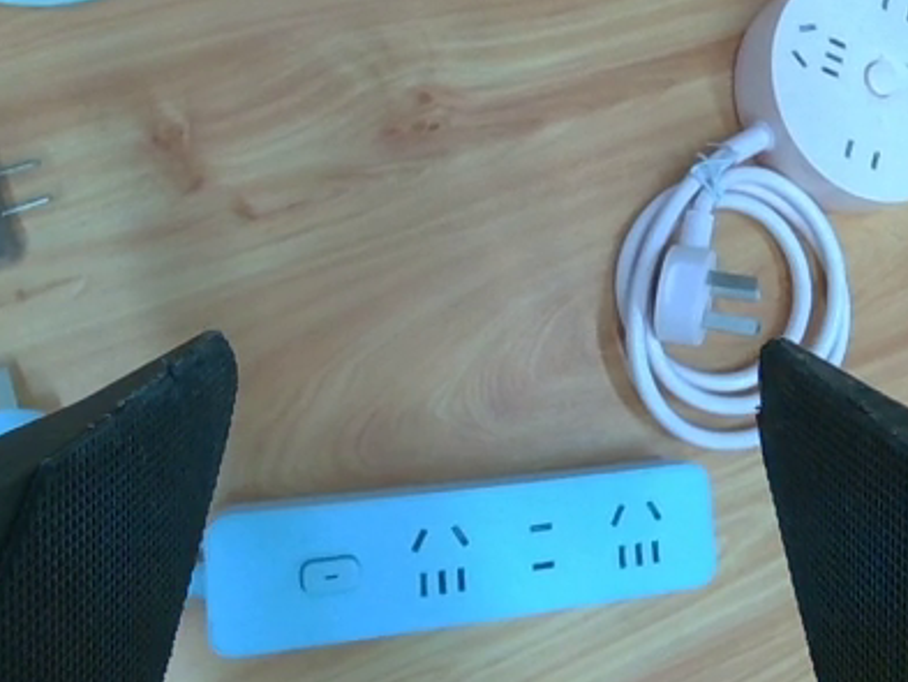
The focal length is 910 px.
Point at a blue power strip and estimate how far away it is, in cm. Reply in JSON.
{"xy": [451, 560], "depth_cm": 29.4}
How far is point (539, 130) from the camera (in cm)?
34.9
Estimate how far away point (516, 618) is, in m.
0.325
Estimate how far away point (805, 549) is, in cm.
12.5
